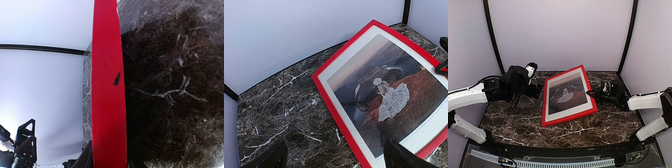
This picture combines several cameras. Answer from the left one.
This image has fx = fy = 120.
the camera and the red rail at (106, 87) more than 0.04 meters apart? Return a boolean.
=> true
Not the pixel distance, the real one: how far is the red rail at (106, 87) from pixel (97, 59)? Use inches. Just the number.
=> 0.8
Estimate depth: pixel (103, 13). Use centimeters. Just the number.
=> 9.3
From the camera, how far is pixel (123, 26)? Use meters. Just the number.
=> 0.351
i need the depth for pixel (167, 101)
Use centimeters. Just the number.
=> 19.5
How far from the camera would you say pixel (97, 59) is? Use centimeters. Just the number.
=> 7.9
